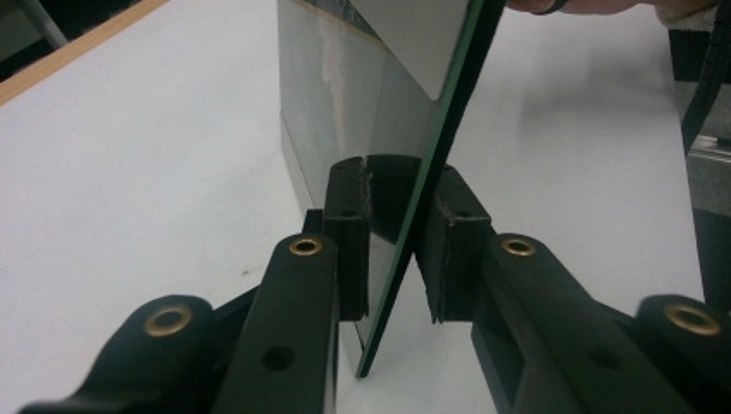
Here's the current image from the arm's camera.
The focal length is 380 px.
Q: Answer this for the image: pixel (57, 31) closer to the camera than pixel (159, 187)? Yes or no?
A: No
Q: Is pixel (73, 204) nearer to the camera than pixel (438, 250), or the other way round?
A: Pixel (438, 250)
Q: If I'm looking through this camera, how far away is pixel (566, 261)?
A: ~18.2 centimeters
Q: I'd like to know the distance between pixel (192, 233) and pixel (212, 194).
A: ~3.0 centimeters
